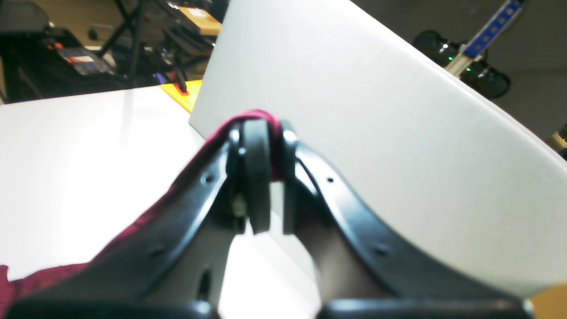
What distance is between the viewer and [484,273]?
17.85 inches

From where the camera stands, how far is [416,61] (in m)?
0.412

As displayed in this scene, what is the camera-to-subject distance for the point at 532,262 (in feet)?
1.340

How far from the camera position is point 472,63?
3.298 ft

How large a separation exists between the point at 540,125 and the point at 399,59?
2215mm

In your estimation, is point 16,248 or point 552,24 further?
point 552,24

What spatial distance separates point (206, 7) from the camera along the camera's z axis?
114.0cm

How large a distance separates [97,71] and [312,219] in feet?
4.561

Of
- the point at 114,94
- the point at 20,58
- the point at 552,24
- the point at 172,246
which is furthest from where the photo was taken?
the point at 552,24

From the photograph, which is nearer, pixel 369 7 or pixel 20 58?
pixel 20 58

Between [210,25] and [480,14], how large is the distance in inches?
75.11

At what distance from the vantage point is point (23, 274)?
1.222 feet

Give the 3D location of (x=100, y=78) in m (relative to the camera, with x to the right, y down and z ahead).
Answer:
(-0.784, -0.348, 1.127)

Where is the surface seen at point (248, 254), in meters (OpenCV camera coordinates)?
(-0.074, 0.200, 0.576)

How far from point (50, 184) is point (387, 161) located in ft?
1.978

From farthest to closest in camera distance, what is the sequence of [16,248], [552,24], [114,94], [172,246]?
[552,24]
[114,94]
[16,248]
[172,246]

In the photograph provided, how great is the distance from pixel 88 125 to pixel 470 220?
76.9cm

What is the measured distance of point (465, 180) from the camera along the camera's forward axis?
1.385ft

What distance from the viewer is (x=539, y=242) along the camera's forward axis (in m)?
0.395

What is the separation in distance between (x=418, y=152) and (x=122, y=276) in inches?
18.38

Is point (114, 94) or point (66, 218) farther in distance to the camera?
point (114, 94)

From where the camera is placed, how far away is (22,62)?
1139 mm

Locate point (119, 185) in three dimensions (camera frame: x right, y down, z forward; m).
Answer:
(-0.332, 0.052, 0.536)
